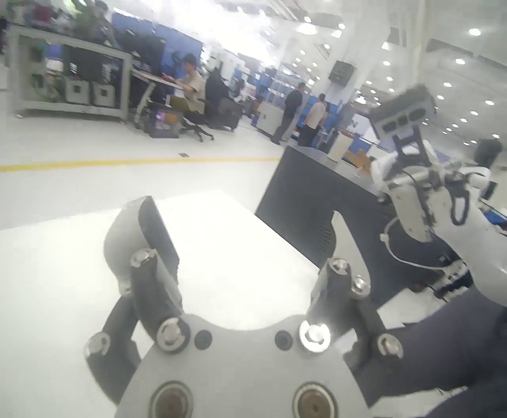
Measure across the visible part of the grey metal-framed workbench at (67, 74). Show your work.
Real span ≈ 82.6 cm
Edge pixels: (66, 111), (70, 37)
Span in pixels = √((70 - 66)² + (111 - 37)²) = 74 px
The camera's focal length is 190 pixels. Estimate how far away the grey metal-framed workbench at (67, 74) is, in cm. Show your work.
Depth = focal length · real span / span in pixels = 190 · 82.6 / 74 = 212.1 cm
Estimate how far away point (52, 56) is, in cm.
219.2
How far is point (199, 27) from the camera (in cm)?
475.5
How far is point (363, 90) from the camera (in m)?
5.765
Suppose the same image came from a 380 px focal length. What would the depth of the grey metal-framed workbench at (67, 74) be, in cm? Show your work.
Depth = focal length · real span / span in pixels = 380 · 82.6 / 74 = 424.2 cm
